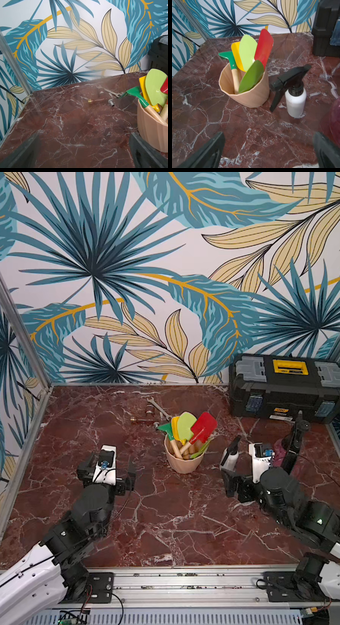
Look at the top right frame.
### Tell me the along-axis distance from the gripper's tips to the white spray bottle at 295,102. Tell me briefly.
0.10 m ahead.

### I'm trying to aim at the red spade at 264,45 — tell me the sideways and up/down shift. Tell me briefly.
Move 0.01 m left and 0.06 m up.

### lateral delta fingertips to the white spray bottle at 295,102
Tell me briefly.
My estimate is 0.06 m right.

